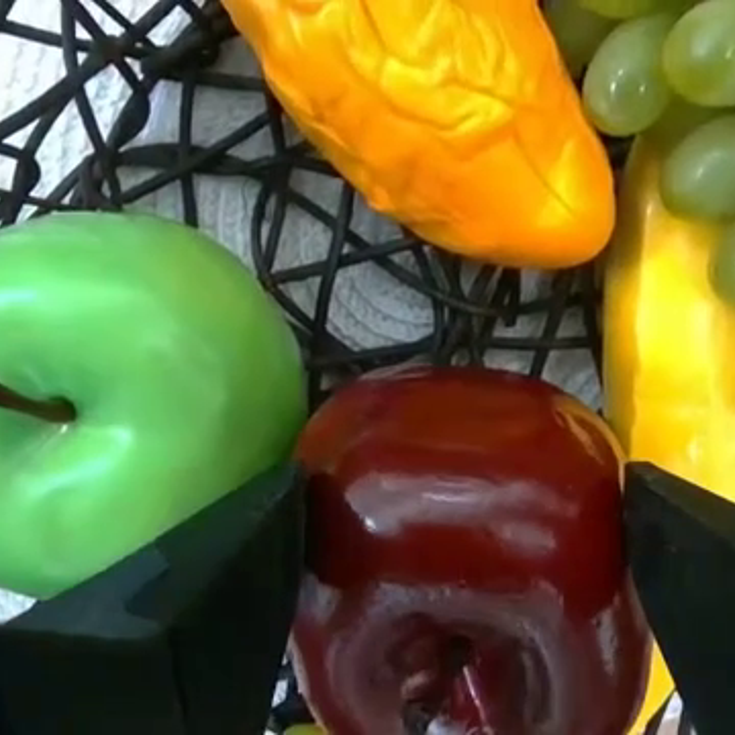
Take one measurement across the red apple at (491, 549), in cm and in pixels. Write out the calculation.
Physical size ≈ 4.7 cm
Endpoints: (307, 549), (621, 549)
Size in the image = 621 - 307 = 314 px
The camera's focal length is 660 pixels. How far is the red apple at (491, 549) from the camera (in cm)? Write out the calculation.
Depth = focal length × physical size / size in the image = 660 × 4.7 / 314 = 9.9 cm
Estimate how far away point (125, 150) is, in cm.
16.2
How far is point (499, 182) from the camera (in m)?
0.117
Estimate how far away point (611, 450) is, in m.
0.112
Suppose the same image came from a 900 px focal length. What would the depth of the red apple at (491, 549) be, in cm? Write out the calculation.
Depth = focal length × physical size / size in the image = 900 × 4.7 / 314 = 13.5 cm
